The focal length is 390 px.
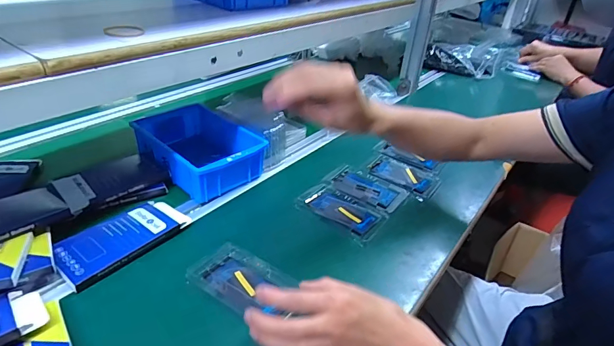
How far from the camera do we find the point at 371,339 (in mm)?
358

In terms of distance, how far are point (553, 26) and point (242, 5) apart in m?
1.669

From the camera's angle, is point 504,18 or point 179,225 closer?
point 179,225

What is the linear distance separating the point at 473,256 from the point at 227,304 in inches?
44.12

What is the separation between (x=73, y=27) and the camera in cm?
46.4

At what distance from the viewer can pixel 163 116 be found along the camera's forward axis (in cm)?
66.7

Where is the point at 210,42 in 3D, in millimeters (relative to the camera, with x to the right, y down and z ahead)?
(-123, -165, 492)

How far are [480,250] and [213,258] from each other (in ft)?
3.572

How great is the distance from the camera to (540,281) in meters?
1.106

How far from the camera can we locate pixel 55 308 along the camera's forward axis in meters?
0.388

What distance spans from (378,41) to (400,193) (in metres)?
0.759

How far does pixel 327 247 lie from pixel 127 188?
0.972 ft

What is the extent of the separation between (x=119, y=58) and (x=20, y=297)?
266 mm

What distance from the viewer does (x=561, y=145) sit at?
20.65 inches

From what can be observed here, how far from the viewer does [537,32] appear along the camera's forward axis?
5.800 ft

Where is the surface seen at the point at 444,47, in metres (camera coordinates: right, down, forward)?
(0.431, -0.392, 1.217)

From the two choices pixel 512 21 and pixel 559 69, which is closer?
pixel 559 69

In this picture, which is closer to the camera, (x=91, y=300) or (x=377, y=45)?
(x=91, y=300)

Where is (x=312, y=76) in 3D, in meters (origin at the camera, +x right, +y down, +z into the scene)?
(0.006, -0.103, 0.416)

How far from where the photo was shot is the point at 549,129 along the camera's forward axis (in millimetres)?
525

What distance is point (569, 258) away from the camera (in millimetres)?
507

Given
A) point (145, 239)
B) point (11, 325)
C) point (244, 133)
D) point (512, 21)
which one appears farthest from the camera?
point (512, 21)

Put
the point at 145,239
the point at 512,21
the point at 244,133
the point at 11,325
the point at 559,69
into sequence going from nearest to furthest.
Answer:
the point at 11,325 → the point at 145,239 → the point at 244,133 → the point at 559,69 → the point at 512,21
